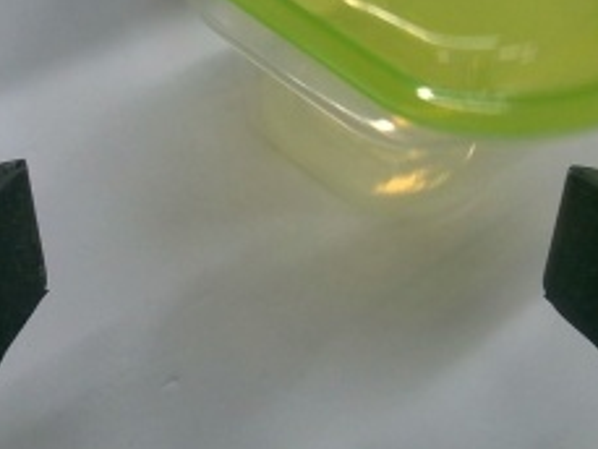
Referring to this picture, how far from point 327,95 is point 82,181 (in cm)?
7.2

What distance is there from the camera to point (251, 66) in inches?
6.47

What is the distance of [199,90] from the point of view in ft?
0.52

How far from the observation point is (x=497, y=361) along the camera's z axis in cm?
13.7

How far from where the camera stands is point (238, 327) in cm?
13.2

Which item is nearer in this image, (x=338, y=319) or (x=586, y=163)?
(x=338, y=319)

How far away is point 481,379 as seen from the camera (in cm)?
13.4

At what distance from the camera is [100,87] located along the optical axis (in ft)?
0.51

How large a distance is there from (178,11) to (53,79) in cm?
4.4

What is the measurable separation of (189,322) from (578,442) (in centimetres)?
9.0

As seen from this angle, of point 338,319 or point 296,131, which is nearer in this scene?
point 338,319

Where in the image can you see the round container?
[460,6]

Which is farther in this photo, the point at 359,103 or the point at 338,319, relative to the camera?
the point at 359,103

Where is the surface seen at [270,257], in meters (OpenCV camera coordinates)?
(-0.007, 0.008, 0.140)

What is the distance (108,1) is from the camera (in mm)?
169

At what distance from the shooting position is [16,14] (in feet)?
0.54

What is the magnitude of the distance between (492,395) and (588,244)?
0.183 feet

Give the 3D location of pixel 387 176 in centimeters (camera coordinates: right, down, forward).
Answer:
(2.3, -1.3, 15.4)
